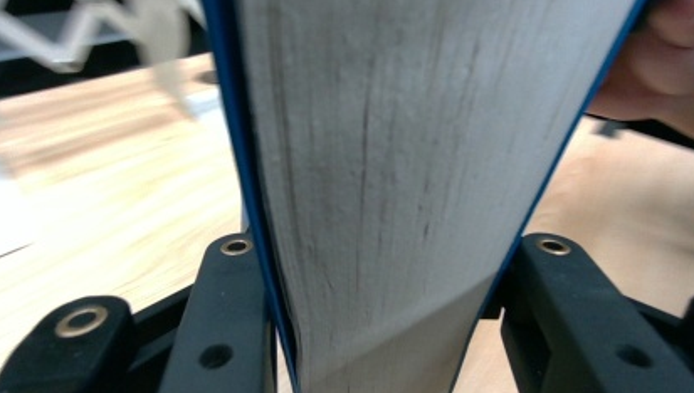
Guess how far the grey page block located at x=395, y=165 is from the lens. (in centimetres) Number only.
5.2
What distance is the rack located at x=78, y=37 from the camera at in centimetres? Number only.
31.1
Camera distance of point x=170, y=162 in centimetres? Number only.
30.6
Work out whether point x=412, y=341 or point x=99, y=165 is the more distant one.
point x=99, y=165
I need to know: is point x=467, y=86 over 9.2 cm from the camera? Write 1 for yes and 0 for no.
0
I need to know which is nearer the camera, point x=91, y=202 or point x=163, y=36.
point x=91, y=202
